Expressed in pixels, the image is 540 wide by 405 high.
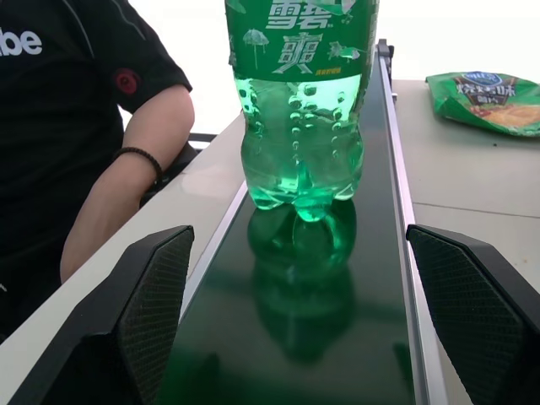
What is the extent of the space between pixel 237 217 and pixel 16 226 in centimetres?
38.9

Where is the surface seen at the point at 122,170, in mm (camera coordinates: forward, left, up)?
(439, 194, 45)

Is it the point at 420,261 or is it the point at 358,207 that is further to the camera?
the point at 358,207

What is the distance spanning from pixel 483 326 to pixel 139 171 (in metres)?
0.445

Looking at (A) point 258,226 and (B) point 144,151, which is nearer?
(A) point 258,226

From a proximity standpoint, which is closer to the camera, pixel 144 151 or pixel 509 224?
pixel 509 224

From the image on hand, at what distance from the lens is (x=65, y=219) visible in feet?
1.514

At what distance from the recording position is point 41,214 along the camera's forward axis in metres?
0.440

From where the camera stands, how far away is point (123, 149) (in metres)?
0.454

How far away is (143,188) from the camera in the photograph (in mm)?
445

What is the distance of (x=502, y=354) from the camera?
2.41 inches

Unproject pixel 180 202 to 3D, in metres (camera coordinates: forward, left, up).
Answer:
(0.317, 0.084, 0.001)

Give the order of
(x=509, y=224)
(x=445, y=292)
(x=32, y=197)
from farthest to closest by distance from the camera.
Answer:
(x=32, y=197) > (x=509, y=224) > (x=445, y=292)

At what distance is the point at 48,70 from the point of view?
0.437 m

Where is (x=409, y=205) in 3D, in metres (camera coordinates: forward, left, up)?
(0.171, -0.072, -0.001)

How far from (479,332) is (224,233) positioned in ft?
0.399

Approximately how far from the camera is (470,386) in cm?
7.1

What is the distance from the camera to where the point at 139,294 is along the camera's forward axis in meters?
0.065

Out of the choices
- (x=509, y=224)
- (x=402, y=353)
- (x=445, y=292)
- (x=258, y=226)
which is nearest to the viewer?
(x=445, y=292)

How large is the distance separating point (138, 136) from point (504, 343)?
19.48 inches

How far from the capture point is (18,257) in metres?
0.433

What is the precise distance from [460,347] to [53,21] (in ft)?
1.887
